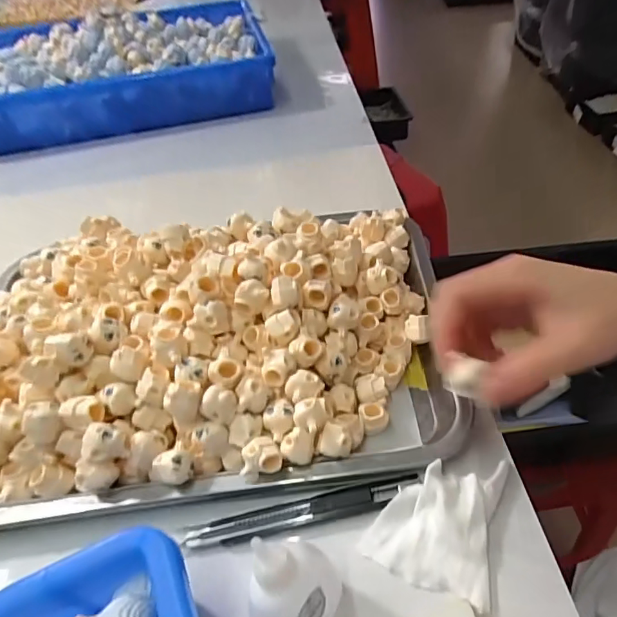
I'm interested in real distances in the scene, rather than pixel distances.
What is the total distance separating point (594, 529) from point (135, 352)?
709 millimetres

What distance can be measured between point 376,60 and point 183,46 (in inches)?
86.80

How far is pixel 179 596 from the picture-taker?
0.642 feet

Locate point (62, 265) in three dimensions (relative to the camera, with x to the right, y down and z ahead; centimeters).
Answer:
(-16.6, -2.5, 37.7)

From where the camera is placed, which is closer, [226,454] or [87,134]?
[226,454]

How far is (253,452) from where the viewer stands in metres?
0.268

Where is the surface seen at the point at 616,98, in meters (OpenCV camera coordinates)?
(1.450, -0.981, 2.200)

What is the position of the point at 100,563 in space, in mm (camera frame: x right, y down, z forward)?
(-90, 113, 214)

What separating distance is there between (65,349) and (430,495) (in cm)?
22.5

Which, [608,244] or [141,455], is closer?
[141,455]

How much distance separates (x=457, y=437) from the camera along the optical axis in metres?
0.271

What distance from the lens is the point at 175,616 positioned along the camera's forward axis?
189 millimetres

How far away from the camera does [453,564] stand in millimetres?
227

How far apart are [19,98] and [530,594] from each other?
0.695 meters

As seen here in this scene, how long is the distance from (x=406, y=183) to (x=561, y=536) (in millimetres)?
702

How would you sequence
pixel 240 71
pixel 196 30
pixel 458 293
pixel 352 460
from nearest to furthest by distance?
pixel 458 293, pixel 352 460, pixel 240 71, pixel 196 30

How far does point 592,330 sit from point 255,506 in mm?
208

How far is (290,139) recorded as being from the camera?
2.224 ft

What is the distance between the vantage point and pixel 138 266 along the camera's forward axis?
14.05 inches

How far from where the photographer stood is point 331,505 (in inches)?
10.39

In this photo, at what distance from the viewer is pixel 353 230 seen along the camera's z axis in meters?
0.438

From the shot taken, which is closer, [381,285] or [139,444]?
[139,444]

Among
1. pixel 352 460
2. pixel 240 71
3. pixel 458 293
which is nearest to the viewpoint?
pixel 458 293
